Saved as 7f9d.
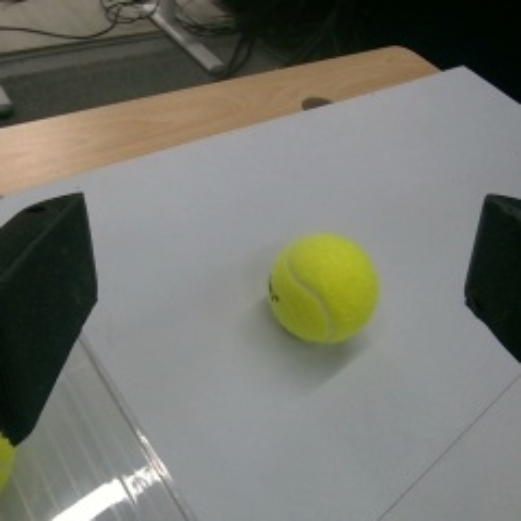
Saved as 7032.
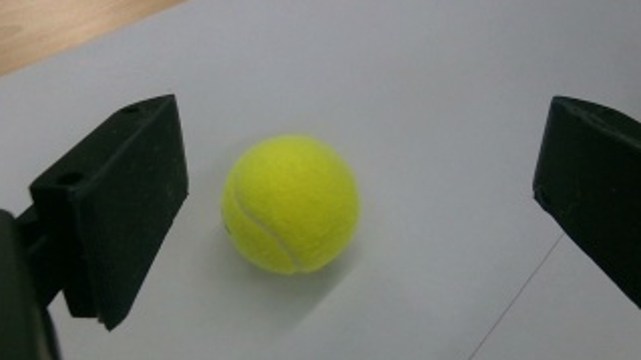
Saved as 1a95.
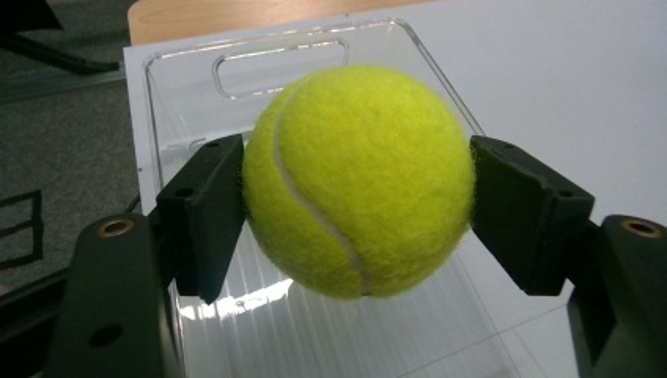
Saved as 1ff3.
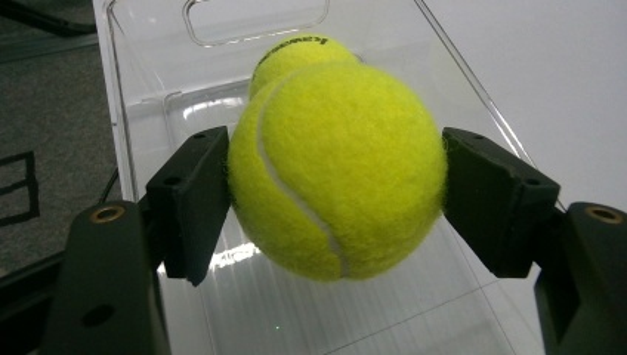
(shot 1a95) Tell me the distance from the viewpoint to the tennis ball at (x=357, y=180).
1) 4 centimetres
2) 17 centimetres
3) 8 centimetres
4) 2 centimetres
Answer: 3) 8 centimetres
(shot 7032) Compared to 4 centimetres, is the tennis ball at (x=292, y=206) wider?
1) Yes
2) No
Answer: 1) Yes
